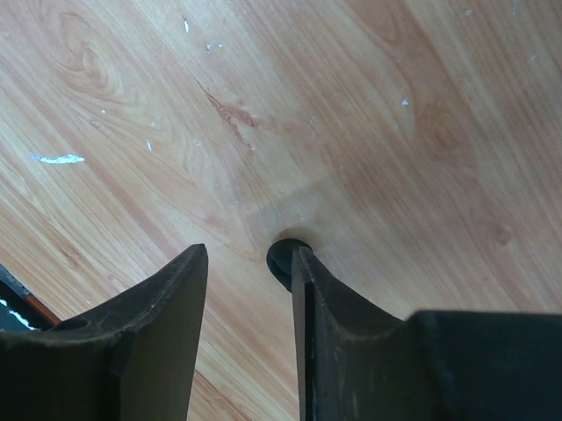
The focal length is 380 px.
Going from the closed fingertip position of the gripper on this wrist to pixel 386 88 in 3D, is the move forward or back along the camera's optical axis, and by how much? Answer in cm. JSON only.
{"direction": "back", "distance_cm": 1.9}

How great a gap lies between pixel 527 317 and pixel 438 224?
122mm

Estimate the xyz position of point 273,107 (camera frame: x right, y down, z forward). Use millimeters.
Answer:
(-3, -39, 143)

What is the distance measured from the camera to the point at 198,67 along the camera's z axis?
142mm

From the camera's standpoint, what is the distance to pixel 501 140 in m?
0.130

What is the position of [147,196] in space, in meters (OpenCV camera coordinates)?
(-0.065, -0.007, 0.180)

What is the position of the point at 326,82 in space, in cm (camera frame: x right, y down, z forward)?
(1.6, -4.5, 13.4)

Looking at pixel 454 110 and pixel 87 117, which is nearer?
pixel 454 110

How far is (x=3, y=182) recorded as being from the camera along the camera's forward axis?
200mm

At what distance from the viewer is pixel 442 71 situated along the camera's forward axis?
0.406ft

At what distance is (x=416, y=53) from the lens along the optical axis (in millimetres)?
123

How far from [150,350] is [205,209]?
104mm

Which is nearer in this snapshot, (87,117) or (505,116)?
(505,116)

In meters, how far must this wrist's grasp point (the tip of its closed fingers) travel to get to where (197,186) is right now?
0.042

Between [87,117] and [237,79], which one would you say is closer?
[237,79]

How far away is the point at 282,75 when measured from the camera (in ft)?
0.447

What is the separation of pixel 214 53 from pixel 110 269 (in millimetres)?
142

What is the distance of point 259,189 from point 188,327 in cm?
7.0

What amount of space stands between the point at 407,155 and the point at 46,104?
159 mm

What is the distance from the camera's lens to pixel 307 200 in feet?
0.524

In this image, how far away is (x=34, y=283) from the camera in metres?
0.241

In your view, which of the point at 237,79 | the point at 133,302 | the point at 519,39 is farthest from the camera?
the point at 237,79

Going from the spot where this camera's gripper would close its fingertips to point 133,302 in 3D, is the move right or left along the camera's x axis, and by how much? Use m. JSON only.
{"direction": "left", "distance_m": 0.020}

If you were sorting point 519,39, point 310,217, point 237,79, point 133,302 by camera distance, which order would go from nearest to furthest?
1. point 133,302
2. point 519,39
3. point 237,79
4. point 310,217

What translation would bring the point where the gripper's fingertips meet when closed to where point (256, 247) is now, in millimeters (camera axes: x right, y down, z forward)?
(3, 1, 31)

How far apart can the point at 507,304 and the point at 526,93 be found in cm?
8.8

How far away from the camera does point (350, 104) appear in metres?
0.136
